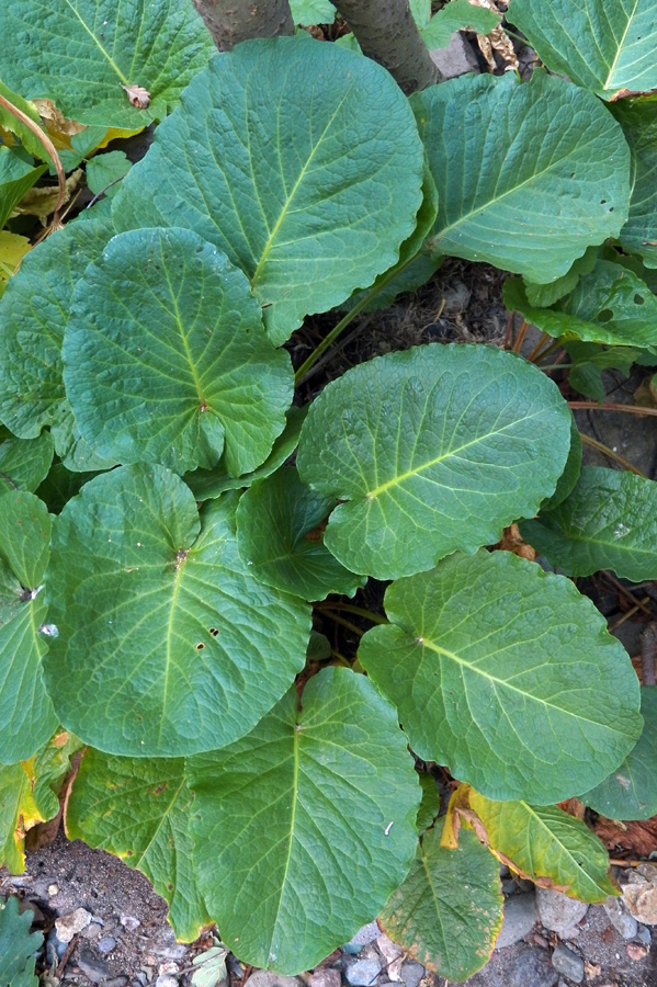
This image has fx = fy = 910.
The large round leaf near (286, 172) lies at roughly 0.611 meters from the camera.
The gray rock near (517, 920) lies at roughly 0.765 meters from the camera.
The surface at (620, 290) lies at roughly 0.664 meters from the camera.
